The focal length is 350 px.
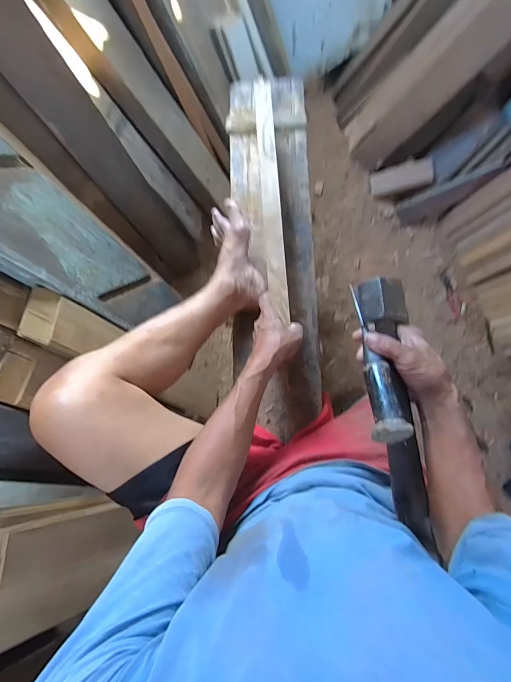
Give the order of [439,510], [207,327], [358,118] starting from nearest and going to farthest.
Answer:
[439,510]
[207,327]
[358,118]

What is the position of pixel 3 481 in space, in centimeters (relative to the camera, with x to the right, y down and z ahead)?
(-45.8, 25.5, 63.0)

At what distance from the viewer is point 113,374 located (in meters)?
0.503

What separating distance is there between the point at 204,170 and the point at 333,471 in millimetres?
1003

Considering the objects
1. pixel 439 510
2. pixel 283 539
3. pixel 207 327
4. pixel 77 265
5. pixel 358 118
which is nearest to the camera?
pixel 283 539

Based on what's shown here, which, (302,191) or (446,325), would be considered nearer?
(302,191)

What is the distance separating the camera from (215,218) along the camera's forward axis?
0.730 metres

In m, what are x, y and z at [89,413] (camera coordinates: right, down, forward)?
(-0.219, 0.095, 0.459)

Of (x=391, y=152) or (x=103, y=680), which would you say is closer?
(x=103, y=680)

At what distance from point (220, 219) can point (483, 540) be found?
2.198ft

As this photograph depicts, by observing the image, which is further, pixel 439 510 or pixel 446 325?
pixel 446 325

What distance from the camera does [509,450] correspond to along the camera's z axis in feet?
3.921

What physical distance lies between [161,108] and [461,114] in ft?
3.277

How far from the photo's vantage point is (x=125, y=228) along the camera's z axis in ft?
3.323

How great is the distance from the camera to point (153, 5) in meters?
0.900

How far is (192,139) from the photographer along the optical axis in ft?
3.516

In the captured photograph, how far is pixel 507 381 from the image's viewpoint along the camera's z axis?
1.257 metres

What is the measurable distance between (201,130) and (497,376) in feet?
4.356

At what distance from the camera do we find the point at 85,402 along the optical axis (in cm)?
46.0

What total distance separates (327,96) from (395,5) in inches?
13.53

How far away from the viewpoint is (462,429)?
0.437 metres

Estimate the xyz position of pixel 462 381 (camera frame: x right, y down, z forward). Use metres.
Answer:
(0.774, 0.151, 1.295)

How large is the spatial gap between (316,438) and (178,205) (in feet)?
3.040
